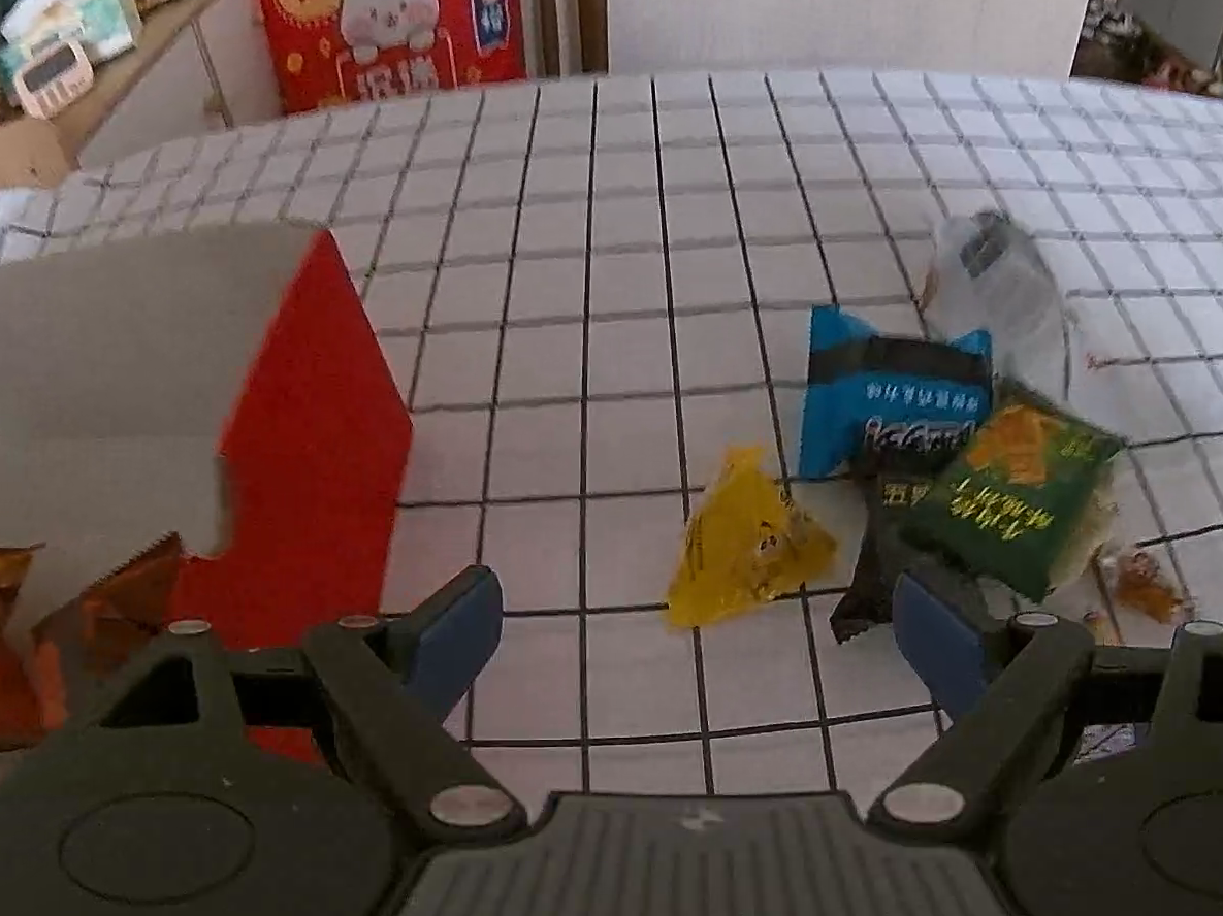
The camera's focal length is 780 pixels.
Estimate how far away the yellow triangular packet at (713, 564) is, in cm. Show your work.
Actual size ≈ 5.5 cm
Endpoints: (665, 604), (793, 500)
Apparent size = √((793 − 665)² + (604 − 500)²) = 165 px
Distance from the camera = focal length × actual size / apparent size = 780 × 5.5 / 165 = 26.0 cm
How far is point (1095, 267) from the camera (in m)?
0.367
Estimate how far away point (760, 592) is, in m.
0.249
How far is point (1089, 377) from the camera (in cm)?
29.2
